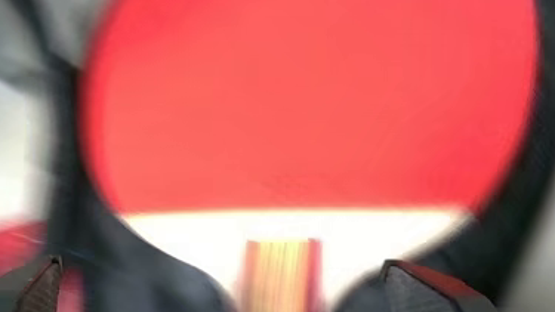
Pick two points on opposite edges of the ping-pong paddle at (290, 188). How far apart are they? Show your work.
Real size ≈ 14.3 cm
Edge pixels: (96, 188), (495, 188)
Apparent size = 495 - 96 = 399 px
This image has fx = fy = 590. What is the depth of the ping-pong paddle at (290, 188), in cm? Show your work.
Depth = focal length · real size / apparent size = 590 · 14.3 / 399 = 21.1 cm
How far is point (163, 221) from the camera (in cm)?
21.9
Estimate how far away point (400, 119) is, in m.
0.20
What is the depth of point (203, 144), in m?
0.22
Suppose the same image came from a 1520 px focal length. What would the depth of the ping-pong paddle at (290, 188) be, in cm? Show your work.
Depth = focal length · real size / apparent size = 1520 · 14.3 / 399 = 54.5 cm
